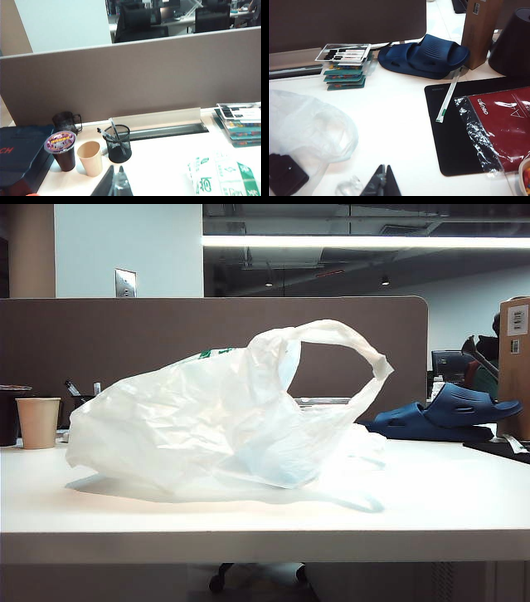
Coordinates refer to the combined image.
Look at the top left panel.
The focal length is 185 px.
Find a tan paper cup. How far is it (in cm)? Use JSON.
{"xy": [90, 158], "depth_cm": 53.4}
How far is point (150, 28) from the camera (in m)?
1.784
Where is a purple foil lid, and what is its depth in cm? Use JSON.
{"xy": [62, 150], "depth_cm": 54.8}
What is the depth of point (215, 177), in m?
0.380
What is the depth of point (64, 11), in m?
1.864
